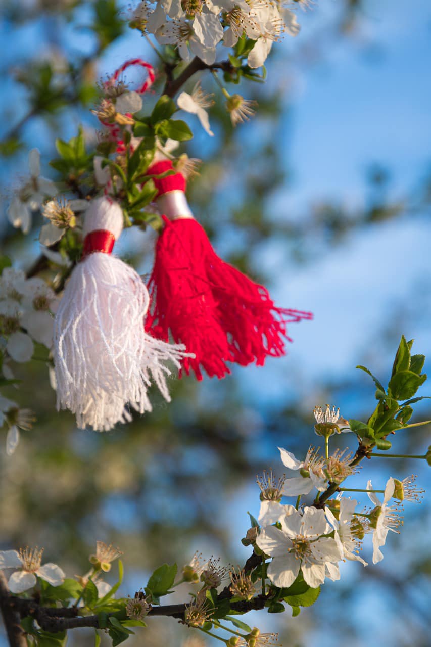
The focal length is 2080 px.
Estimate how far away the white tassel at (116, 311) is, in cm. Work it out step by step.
Edge pixels: (85, 213), (169, 399)
Real span ≈ 5.9 cm
Span in the image = √((169 - 85)² + (399 - 213)²) = 204 px
Distance = focal length × real span / span in the image = 2080 × 5.9 / 204 = 60.2 cm
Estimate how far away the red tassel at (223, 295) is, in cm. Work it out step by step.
Edge pixels: (152, 163), (297, 321)
Real span ≈ 6.4 cm
Span in the image = √((297 - 152)² + (321 - 163)²) = 214 px
Distance = focal length × real span / span in the image = 2080 × 6.4 / 214 = 62.2 cm
